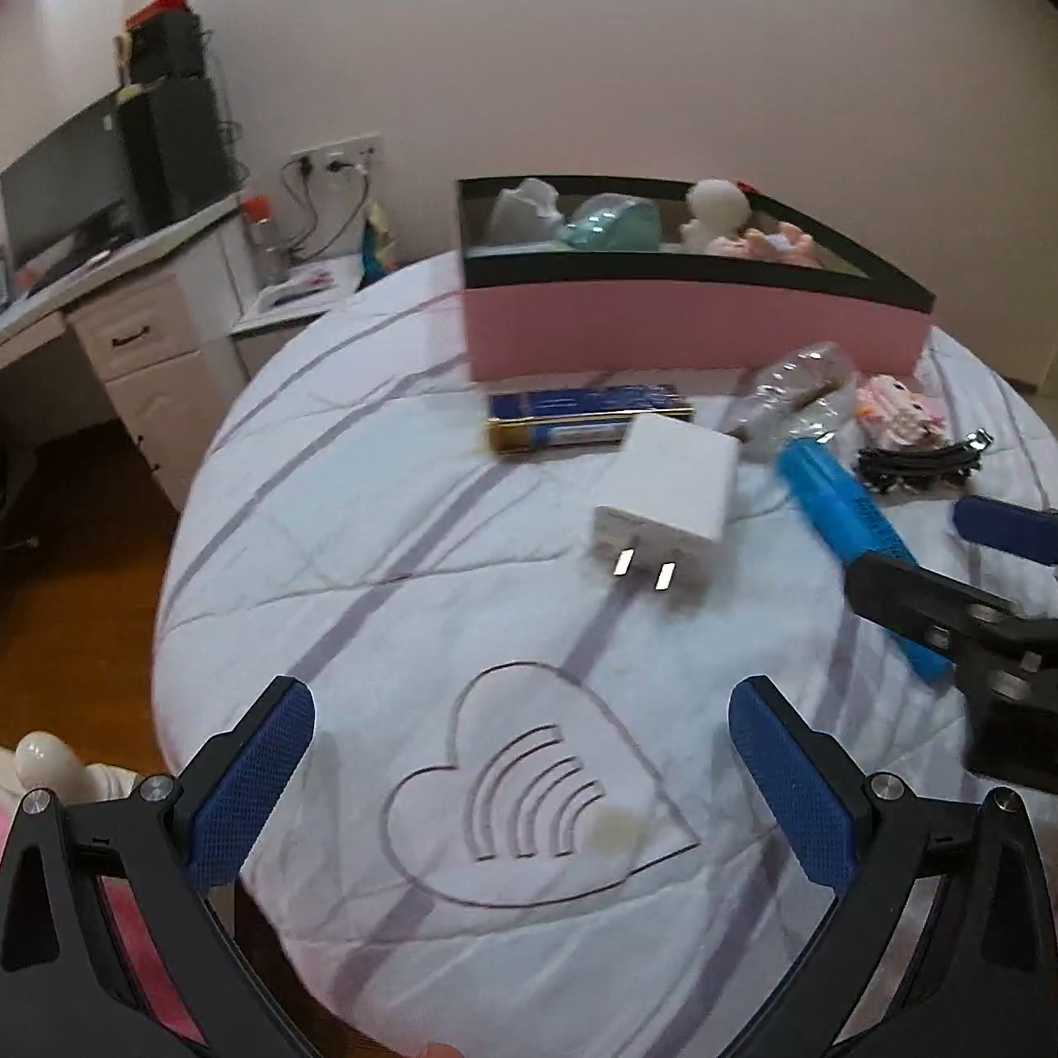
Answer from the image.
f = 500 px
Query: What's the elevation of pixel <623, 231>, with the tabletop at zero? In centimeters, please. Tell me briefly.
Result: Measured up from the tabletop, pixel <623, 231> is at 3.7 centimeters.
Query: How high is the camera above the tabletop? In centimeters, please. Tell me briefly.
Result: The camera is 11.6 centimeters above the tabletop.
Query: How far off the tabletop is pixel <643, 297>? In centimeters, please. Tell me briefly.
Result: Relative to the tabletop, the height of pixel <643, 297> is 3.3 centimeters.
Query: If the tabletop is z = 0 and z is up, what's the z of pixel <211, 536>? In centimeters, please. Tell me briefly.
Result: Relative to the tabletop, the height of pixel <211, 536> is 0.0 centimeters.
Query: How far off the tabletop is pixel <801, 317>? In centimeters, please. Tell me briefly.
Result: Pixel <801, 317> is 2.7 centimeters above the tabletop.
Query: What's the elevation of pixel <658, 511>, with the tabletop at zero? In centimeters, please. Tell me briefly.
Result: Pixel <658, 511> is 1.7 centimeters above the tabletop.
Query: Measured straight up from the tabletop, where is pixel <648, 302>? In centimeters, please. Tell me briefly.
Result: Pixel <648, 302> is 3.1 centimeters above the tabletop.
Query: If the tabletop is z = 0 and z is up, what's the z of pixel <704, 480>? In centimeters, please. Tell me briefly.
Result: Measured up from the tabletop, pixel <704, 480> is at 1.7 centimeters.
